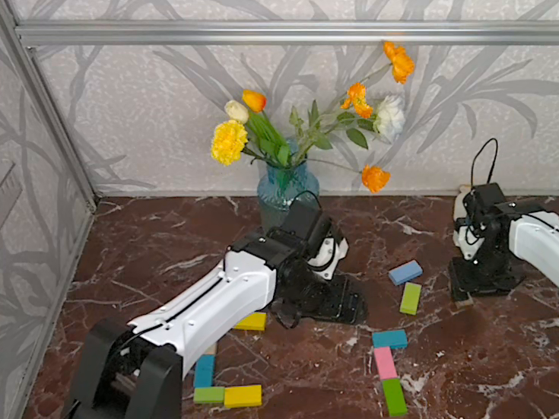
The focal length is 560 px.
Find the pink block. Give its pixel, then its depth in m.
(386, 366), 0.962 m
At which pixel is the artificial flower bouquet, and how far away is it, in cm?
(249, 128), 100.9 cm
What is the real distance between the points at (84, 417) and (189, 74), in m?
0.718
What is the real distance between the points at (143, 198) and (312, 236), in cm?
62.9
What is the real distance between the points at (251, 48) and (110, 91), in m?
0.291
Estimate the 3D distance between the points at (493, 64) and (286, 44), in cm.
38.3
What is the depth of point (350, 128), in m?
1.021
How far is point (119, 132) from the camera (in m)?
1.144
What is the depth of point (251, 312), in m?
0.635
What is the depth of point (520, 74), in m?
1.056
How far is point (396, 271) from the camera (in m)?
1.099
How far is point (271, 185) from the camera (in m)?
1.059
